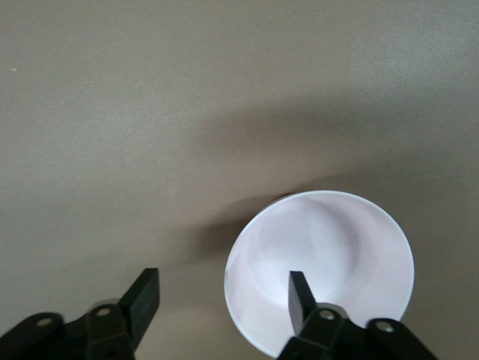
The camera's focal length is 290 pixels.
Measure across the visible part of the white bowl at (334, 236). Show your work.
Real size ≈ 11.9 cm
Edge pixels: (225, 293), (405, 239)
Size in the image = √((405 - 225)² + (293 - 239)²) = 188 px
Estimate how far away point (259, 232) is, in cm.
21.4
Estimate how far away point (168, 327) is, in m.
0.232
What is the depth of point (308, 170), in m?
0.213
